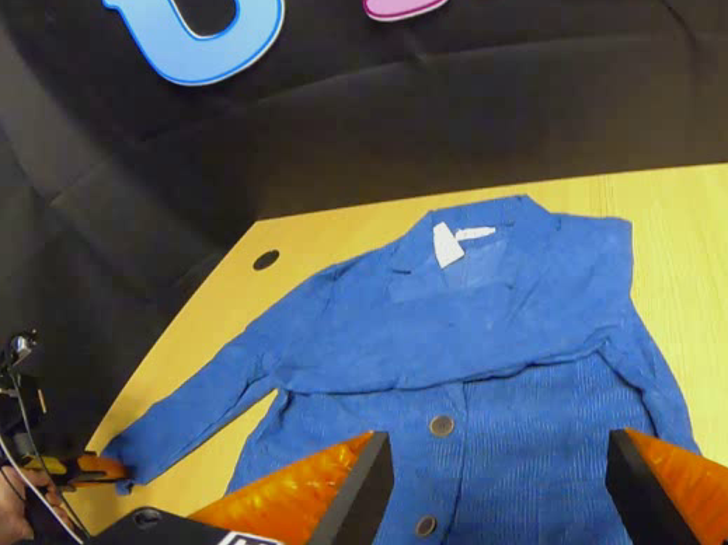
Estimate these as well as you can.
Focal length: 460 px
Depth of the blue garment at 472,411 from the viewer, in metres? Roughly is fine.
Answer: Roughly 0.35 metres from the viewpoint.
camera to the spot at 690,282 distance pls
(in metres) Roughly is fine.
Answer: Its depth is about 0.35 metres.
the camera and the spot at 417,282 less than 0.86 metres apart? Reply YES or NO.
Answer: YES
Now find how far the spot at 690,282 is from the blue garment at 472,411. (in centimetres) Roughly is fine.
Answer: The distance is about 25 centimetres.
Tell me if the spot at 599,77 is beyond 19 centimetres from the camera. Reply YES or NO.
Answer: YES
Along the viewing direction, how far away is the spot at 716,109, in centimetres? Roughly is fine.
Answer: I'd estimate 40 centimetres.
